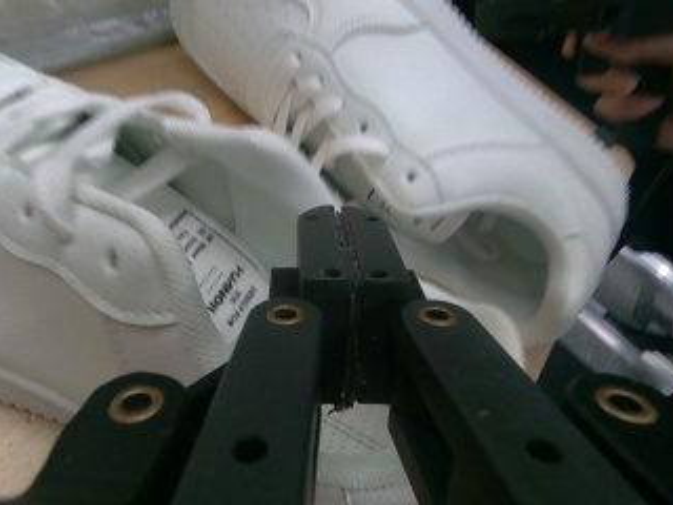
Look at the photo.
Measured from the camera, point (47, 396) is 5.6 inches away.
Looking at point (528, 133) and point (318, 283), the one further back is point (528, 133).
The distance between the camera and point (415, 68) comes out to 8.2 inches.
Going straight from point (47, 396) to point (59, 133) covers 3.3 inches.
The depth of point (655, 301) is 55.7 inches.
The extra depth of point (379, 45) over point (59, 133) is 2.7 inches.
